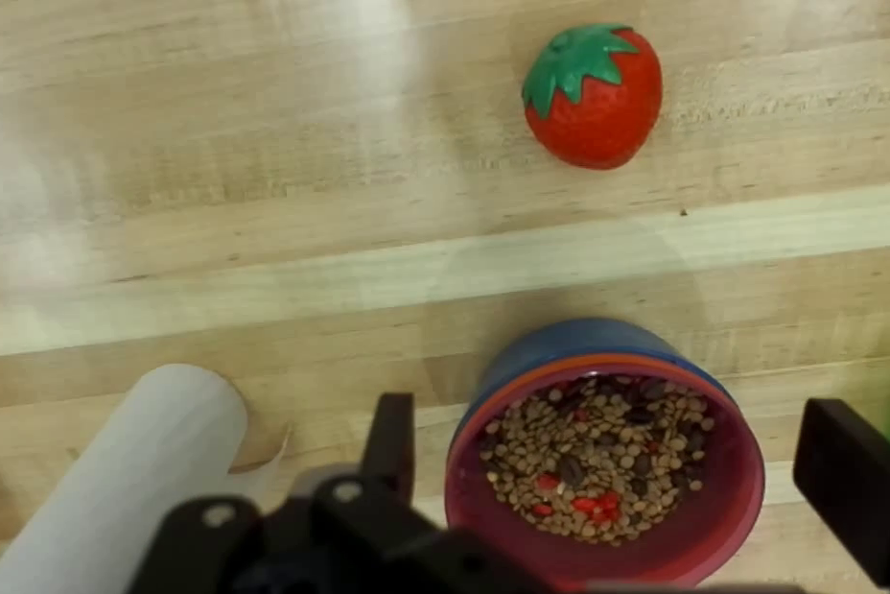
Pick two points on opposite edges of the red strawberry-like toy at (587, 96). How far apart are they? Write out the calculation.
Actual size ≈ 4.3 cm
Edges: (522, 96), (662, 96)
Size in the image = 662 - 522 = 140 px
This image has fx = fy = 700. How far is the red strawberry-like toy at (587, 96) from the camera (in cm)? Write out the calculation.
Distance from the camera = focal length · actual size / size in the image = 700 · 4.3 / 140 = 21.5 cm
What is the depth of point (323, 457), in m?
0.335
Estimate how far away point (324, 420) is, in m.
0.324
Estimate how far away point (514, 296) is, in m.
0.292
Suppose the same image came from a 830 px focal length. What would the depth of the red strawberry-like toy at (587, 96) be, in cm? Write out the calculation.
Distance from the camera = focal length · actual size / size in the image = 830 · 4.3 / 140 = 25.5 cm
